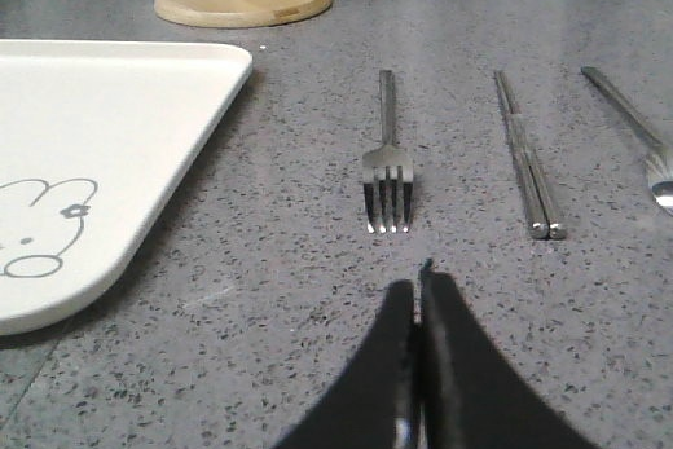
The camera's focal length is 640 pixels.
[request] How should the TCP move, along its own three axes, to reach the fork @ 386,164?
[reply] 1.5 cm to the left / 3.7 cm down / 17.2 cm forward
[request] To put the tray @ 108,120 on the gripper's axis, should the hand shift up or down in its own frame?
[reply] down
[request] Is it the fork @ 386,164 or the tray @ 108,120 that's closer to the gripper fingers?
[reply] fork
